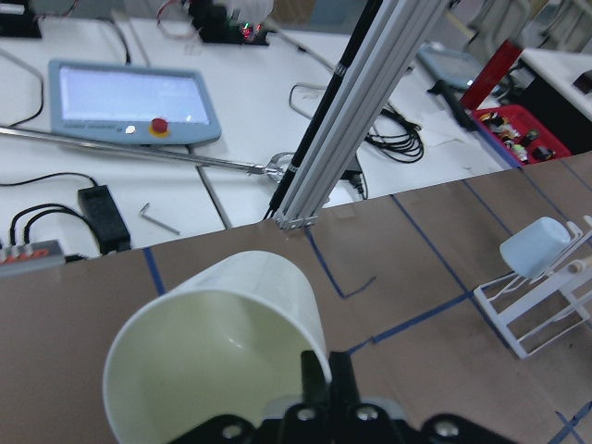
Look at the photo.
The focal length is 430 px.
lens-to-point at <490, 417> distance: 0.605 m
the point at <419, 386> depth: 0.596 m
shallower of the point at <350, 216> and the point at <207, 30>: the point at <350, 216>
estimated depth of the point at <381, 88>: 0.509 m
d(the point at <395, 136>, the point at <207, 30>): 0.549 m
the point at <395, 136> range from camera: 1.122 m
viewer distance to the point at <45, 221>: 0.624 m
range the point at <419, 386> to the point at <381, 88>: 0.402 m
